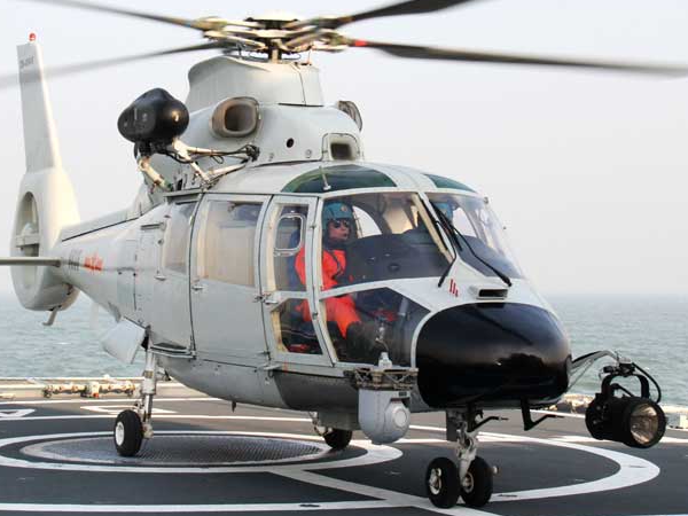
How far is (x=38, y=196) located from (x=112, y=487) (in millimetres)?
6785

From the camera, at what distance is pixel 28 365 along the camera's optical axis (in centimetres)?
5128

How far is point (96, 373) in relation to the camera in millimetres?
45239

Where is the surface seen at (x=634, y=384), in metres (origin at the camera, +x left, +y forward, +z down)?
(-9.34, 37.88, 4.07)

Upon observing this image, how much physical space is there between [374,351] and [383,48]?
3938 mm

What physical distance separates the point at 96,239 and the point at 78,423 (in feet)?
9.76

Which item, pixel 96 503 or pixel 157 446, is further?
pixel 157 446

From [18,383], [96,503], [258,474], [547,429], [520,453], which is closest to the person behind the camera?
[96,503]

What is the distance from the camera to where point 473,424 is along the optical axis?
31.2 ft

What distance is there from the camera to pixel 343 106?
12825 millimetres

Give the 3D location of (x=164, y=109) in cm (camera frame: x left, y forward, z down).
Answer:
(177, 1132, -147)

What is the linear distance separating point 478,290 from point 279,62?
425 centimetres

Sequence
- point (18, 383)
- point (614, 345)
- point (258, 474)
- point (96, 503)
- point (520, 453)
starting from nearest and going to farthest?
1. point (96, 503)
2. point (258, 474)
3. point (520, 453)
4. point (18, 383)
5. point (614, 345)

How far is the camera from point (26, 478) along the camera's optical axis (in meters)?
10.8

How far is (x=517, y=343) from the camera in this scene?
30.1ft

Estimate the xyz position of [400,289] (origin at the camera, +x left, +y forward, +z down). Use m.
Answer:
(-0.46, 9.49, 0.26)

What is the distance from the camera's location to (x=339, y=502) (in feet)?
32.6

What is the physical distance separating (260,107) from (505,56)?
2608 mm

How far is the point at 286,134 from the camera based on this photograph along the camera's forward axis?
11681 mm

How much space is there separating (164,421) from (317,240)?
7.14m

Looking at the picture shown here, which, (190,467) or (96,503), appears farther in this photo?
(190,467)

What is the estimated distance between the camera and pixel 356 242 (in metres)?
10.0
